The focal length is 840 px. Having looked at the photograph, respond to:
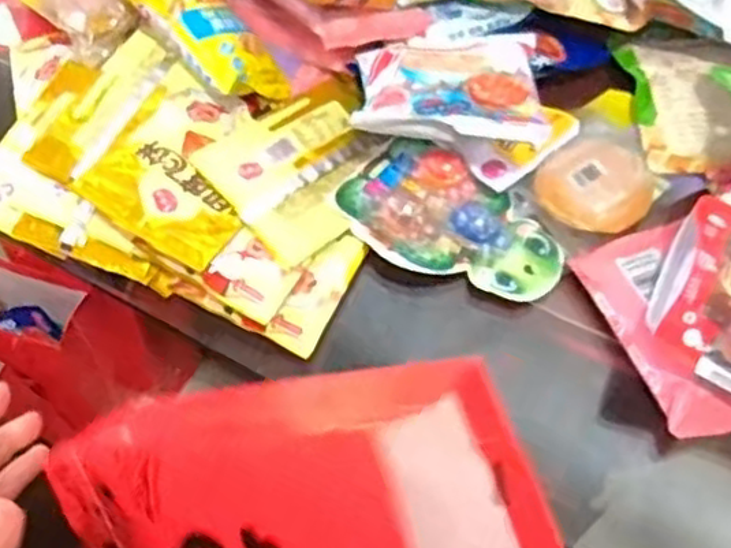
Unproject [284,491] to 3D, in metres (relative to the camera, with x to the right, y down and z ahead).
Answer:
(-0.034, 0.090, 0.344)

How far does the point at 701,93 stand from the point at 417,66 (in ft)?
0.69

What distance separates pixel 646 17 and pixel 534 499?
1.300 feet

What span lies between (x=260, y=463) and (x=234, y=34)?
1.073ft

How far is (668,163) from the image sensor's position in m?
0.60

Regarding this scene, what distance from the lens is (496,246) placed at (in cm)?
56.2

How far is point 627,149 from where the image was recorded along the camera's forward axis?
0.60 meters

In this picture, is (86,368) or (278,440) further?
(86,368)

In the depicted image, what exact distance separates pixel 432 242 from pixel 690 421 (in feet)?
0.61

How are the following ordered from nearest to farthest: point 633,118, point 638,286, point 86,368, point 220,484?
1. point 220,484
2. point 638,286
3. point 633,118
4. point 86,368

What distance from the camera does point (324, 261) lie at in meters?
0.55

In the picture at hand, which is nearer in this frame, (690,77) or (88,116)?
(88,116)

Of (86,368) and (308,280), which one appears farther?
(86,368)

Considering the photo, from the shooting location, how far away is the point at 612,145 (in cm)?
60.4

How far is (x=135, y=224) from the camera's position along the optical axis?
520mm

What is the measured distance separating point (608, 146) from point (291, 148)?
216mm

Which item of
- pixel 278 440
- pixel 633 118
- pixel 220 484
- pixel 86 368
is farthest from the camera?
pixel 86 368

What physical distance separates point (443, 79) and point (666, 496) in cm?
64.4

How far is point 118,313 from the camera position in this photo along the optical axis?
824 mm

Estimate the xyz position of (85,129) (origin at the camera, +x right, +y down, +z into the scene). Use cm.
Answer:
(-19.4, -10.0, 56.3)

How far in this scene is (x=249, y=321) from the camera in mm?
529

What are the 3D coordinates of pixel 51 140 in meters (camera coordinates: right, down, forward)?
(-0.217, -0.092, 0.558)

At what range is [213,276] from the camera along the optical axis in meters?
0.52
